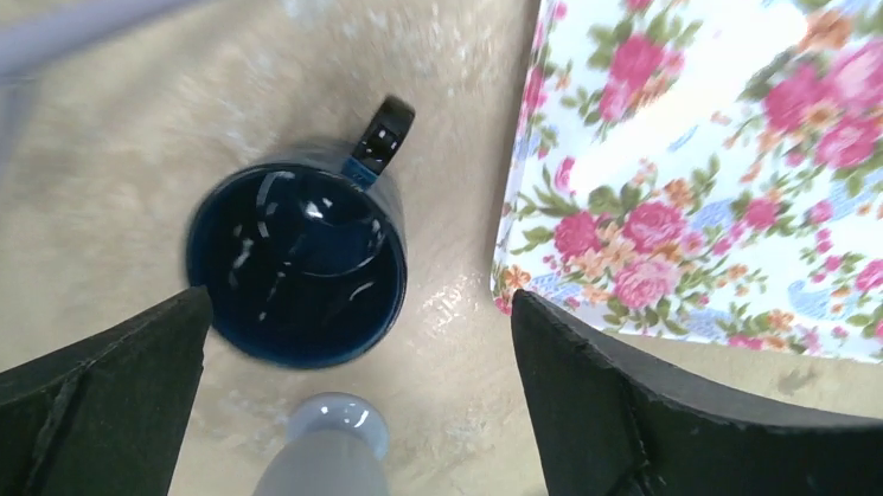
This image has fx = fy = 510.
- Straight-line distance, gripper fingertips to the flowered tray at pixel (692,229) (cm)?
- 21.0 centimetres
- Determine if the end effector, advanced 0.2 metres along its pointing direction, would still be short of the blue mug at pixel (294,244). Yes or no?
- no
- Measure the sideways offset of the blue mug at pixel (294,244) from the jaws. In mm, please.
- left by 39 millimetres
